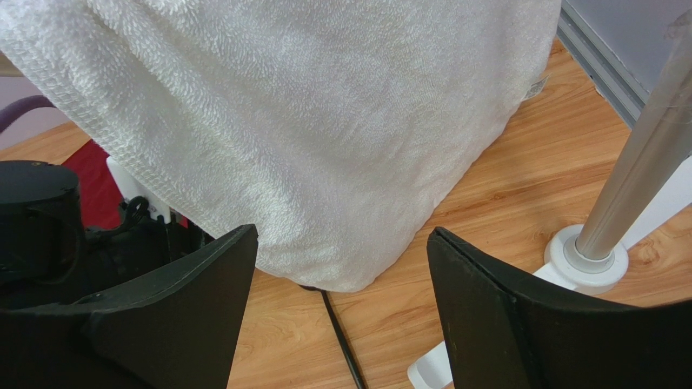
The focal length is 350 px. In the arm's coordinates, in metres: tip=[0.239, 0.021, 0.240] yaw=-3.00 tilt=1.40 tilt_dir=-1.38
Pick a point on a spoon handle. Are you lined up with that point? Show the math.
Spoon handle: at (340, 341)
Going straight down, the gripper lands at: (416, 319)
Gap right in the image ~ -0.077 m
Gap up in the image ~ -0.016 m
Image right, in the arm's axes = (cos(yaw), sin(yaw)) = (cos(-3.00), sin(-3.00)) = (-0.990, -0.141)
Image up, in the arm's axes = (-sin(yaw), cos(yaw)) = (0.141, -0.990)
Move = gap right * image right + gap up * image up = -0.077 * (-0.990, -0.141) + (-0.016) * (0.141, -0.990) = (0.074, 0.027) m
Goal = tip + move = (0.239, 0.021) + (0.074, 0.027) = (0.313, 0.048) m
Distance to move = sqrt(0.074**2 + 0.027**2) = 0.079 m
Lined up (within 0.02 m)? 0.079 >= 0.02, so no
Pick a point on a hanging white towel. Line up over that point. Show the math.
Hanging white towel: at (309, 121)
Going straight down, the gripper lands at: (416, 319)
Gap right in the image ~ -0.015 m
Gap up in the image ~ 0.063 m
Image right, in the arm's axes = (cos(yaw), sin(yaw)) = (cos(-3.00), sin(-3.00)) = (-0.990, -0.141)
Image up, in the arm's axes = (-sin(yaw), cos(yaw)) = (0.141, -0.990)
Move = gap right * image right + gap up * image up = -0.015 * (-0.990, -0.141) + 0.063 * (0.141, -0.990) = (0.024, -0.060) m
Goal = tip + move = (0.239, 0.021) + (0.024, -0.060) = (0.263, -0.039) m
Distance to move = sqrt(0.024**2 + (-0.060)**2) = 0.065 m
Lined up before moving (within 0.02 m)? 0.065 >= 0.02, so no
